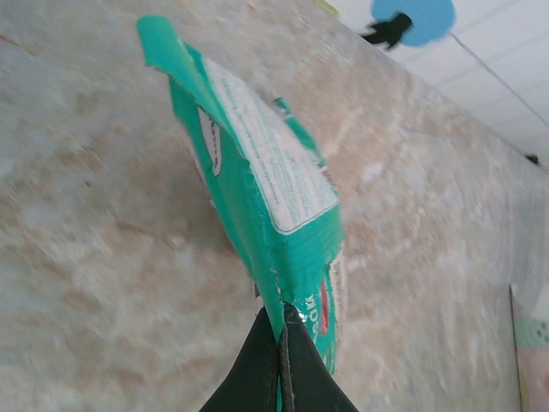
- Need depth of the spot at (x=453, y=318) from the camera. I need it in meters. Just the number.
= 0.309
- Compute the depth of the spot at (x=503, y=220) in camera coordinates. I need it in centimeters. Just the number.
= 40.5
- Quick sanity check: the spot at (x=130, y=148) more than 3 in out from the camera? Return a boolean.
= true
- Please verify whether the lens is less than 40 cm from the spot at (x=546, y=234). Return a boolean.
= false
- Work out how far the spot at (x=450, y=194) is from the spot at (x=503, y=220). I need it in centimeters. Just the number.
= 12.0
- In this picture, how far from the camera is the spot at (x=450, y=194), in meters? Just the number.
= 0.342
